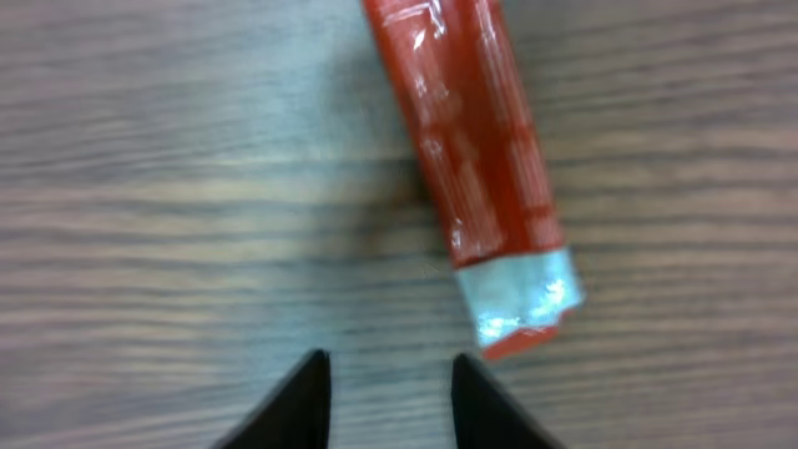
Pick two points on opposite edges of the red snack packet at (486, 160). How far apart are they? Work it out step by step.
Actual size ≈ 3.1 cm
Edge pixels: (426, 181), (536, 143)
Apparent size = √((536 - 426)² + (181 - 143)²) = 116 px
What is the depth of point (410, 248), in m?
0.121
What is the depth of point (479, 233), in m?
0.110
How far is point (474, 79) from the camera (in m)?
0.101
